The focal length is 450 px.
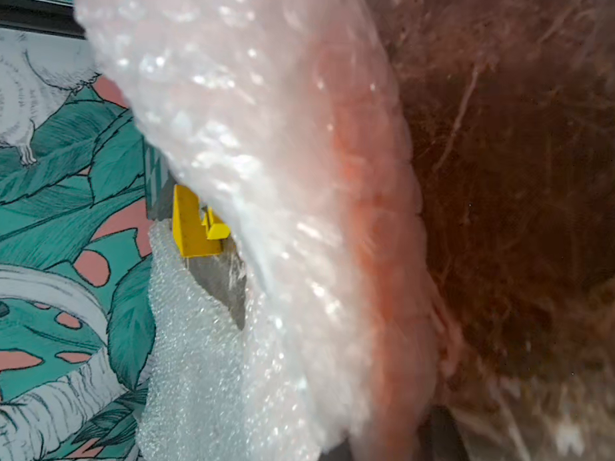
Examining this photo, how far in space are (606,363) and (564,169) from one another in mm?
42

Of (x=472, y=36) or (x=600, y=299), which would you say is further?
(x=472, y=36)

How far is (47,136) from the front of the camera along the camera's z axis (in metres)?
0.603

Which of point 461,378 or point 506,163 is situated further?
point 461,378

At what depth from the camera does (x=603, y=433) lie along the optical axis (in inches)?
3.80

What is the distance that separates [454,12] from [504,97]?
33 millimetres

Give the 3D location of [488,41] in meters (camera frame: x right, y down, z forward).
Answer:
(0.051, -0.050, 0.115)

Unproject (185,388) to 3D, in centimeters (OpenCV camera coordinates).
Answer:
(-11.0, 13.7, 47.8)

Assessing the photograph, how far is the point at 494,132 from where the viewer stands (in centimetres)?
11.7

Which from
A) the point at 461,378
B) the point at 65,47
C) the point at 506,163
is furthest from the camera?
the point at 65,47

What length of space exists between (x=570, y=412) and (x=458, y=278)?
4.4 centimetres

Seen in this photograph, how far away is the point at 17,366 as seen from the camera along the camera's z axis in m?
0.621

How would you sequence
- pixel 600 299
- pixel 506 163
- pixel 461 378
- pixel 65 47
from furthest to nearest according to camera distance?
pixel 65 47 → pixel 461 378 → pixel 506 163 → pixel 600 299

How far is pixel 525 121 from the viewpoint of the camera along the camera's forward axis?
107mm

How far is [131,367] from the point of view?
0.673m

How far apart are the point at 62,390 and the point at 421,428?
0.654 m

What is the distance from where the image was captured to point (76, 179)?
24.42 inches

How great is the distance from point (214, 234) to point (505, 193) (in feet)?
0.868

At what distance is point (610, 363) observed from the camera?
93 mm

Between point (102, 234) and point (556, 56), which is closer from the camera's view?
point (556, 56)

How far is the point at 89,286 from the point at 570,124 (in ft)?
2.110

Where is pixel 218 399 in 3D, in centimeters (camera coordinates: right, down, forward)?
(-6.4, 11.9, 38.2)

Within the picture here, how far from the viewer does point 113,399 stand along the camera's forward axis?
0.670 m
